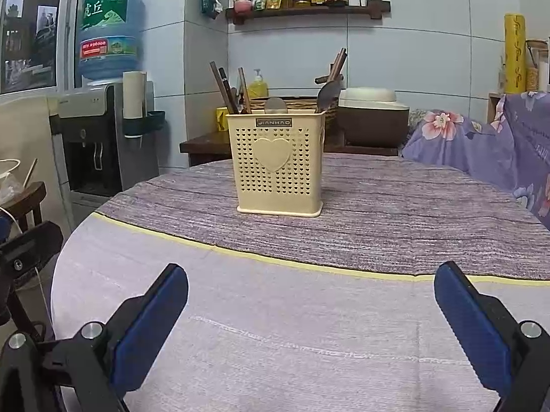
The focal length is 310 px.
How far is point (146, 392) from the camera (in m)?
0.16
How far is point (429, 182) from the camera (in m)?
0.60
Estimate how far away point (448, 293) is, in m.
0.10
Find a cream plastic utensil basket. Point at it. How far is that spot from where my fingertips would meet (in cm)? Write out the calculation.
Where the fingertips would meet: at (313, 262), depth ≈ 12.9 cm
Cream plastic utensil basket: at (278, 151), depth ≈ 44.2 cm
Forward = object depth − fingertip depth = 44.2 − 12.9 = 31.3 cm
Right of the fingertips ≈ -4.8 cm
Down from the fingertips ≈ -7.4 cm
Straight-line distance = √(forward² + right² + down²) = √(31.3² + (-4.8)² + (-7.4)²) = 32.5 cm
